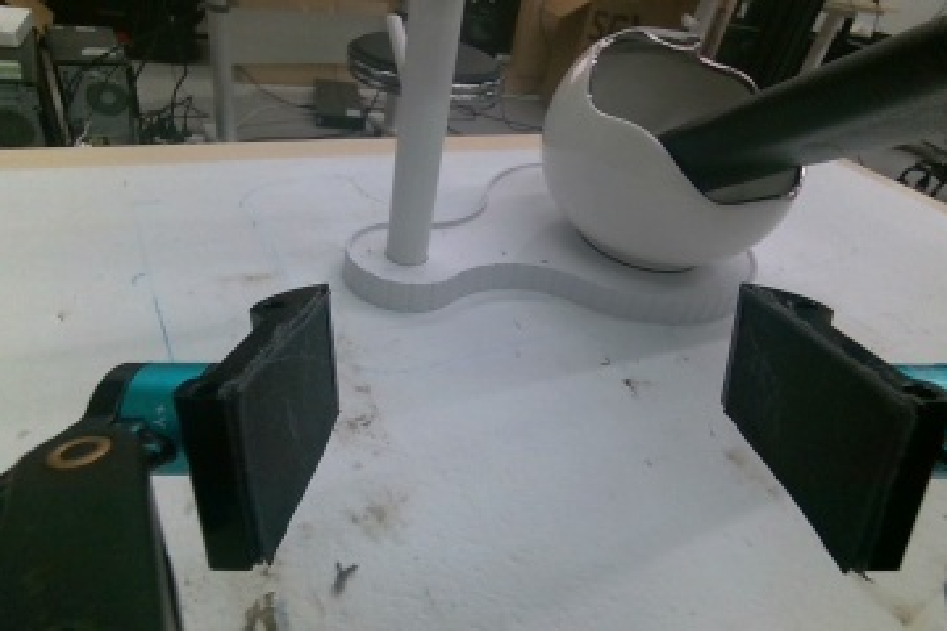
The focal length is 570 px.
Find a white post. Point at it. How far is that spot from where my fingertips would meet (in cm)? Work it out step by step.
Where the fingertips would meet: at (530, 353), depth ≈ 11.4 cm
White post: at (422, 119), depth ≈ 23.4 cm
Forward = object depth − fingertip depth = 23.4 − 11.4 = 12.0 cm
Right of the fingertips ≈ -3.4 cm
Down from the fingertips ≈ -8.8 cm
Total distance = √(forward² + right² + down²) = √(12.0² + (-3.4)² + (-8.8)²) = 15.3 cm
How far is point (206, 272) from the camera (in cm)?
26.1
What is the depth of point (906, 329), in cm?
34.4
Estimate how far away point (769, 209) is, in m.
0.27
